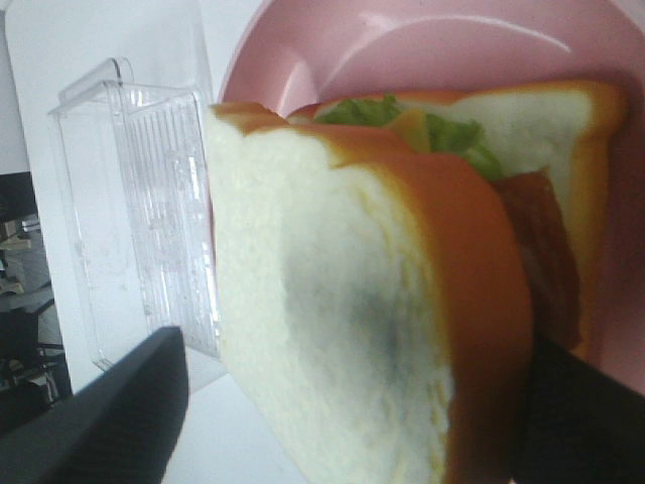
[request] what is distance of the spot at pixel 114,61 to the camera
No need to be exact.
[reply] 26 centimetres
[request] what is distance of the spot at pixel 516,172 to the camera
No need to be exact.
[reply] 12 centimetres
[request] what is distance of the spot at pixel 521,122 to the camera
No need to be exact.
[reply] 13 centimetres
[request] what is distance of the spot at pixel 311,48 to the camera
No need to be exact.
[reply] 19 centimetres
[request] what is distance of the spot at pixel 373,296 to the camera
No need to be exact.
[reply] 10 centimetres
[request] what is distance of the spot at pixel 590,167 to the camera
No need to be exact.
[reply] 12 centimetres
